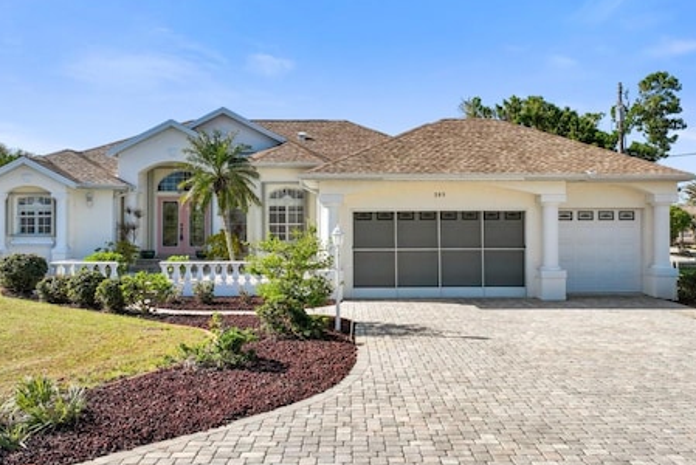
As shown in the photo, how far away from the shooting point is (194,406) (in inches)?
249

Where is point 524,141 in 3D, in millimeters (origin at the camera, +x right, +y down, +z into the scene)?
(5862, -3019, 17617)

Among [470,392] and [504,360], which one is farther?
[504,360]

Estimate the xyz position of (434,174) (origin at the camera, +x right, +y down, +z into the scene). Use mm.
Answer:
(2461, -1657, 15072)

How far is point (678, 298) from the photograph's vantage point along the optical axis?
634 inches

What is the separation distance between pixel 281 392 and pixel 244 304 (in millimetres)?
7812

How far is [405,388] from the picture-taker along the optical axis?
287 inches

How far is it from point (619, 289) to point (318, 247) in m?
11.0

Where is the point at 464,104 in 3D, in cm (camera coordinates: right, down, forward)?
(968, -1066, 4408)

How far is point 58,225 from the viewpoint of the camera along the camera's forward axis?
782 inches

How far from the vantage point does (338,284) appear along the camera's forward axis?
11.0m

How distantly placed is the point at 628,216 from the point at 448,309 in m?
7.22

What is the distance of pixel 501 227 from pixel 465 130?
3.87 m

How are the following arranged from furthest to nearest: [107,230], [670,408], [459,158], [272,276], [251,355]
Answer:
[107,230]
[459,158]
[272,276]
[251,355]
[670,408]

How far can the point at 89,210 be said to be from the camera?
20439mm

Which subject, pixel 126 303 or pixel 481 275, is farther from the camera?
pixel 481 275

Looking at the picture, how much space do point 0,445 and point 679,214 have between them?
55.1m

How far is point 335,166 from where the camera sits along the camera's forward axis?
50.0ft

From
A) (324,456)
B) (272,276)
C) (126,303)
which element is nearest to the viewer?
(324,456)

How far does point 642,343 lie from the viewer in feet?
33.2

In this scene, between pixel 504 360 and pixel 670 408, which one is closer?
pixel 670 408

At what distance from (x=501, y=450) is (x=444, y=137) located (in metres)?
13.5

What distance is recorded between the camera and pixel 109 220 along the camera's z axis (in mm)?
20563
